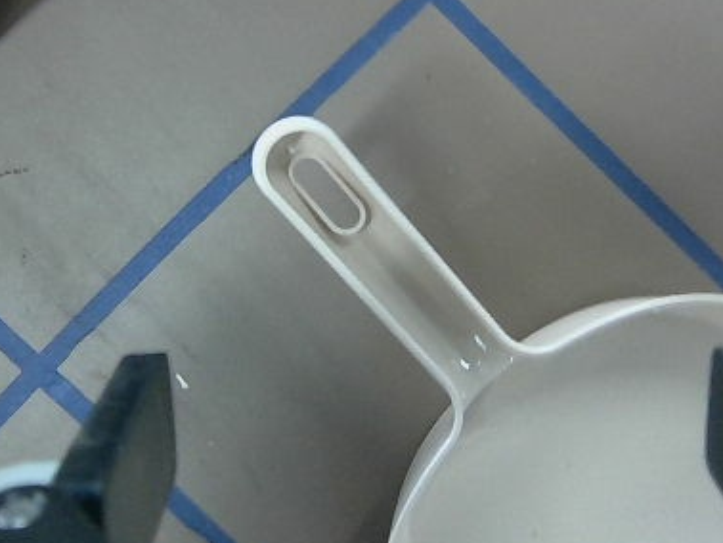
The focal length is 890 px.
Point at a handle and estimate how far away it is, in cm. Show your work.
Location: (306, 171)
Edge pixels: (268, 128), (490, 378)
Size in the image = √((490 - 268)² + (378 - 128)²) = 334 px
Actual size ≈ 14.6 cm
Depth = focal length · actual size / size in the image = 890 · 14.6 / 334 = 38.9 cm
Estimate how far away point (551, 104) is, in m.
0.395
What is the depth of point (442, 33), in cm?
39.5
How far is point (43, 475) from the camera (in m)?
0.106
